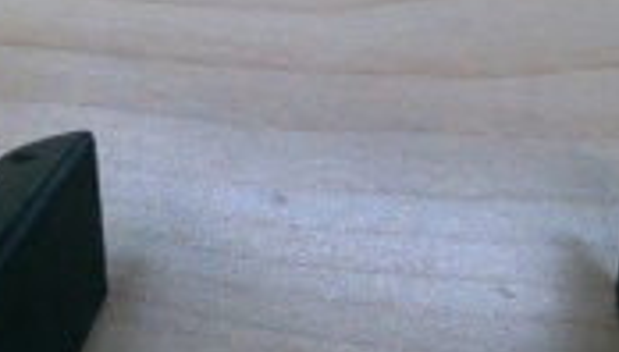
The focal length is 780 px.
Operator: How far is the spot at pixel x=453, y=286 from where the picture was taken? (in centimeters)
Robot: Roughly 12cm from the viewpoint.
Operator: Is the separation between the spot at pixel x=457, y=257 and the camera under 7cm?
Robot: No
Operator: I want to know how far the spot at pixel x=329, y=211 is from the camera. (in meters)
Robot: The camera is 0.12m from the spot at pixel x=329, y=211.
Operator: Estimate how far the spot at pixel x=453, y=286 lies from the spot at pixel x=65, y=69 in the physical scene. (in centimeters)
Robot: They're about 7cm apart.
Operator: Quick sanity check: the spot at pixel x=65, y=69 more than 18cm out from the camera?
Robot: No
